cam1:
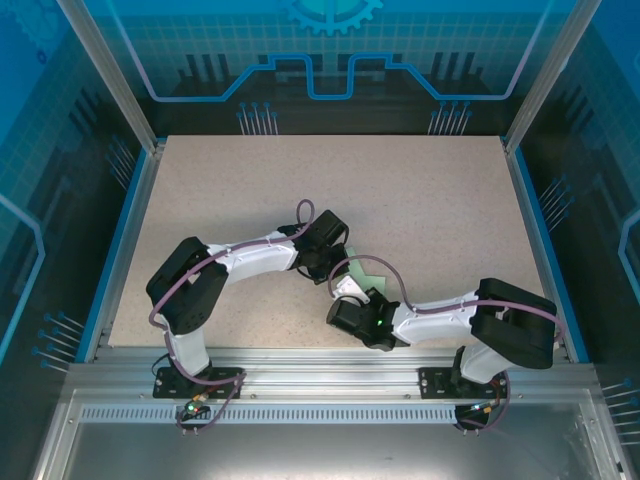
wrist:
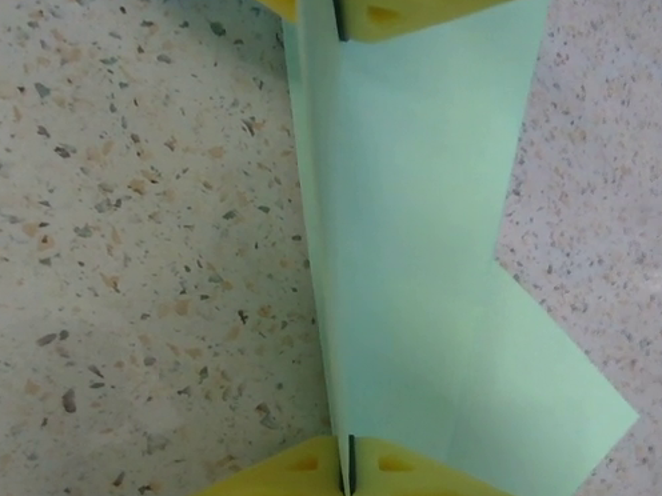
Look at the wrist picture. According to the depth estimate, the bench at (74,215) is 3.9 inches from the camera.
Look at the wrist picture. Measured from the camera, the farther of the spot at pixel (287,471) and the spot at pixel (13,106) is the spot at pixel (13,106).
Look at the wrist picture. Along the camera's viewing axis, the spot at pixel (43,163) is 3.9 inches out.
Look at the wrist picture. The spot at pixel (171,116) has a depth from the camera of 4.5 inches.
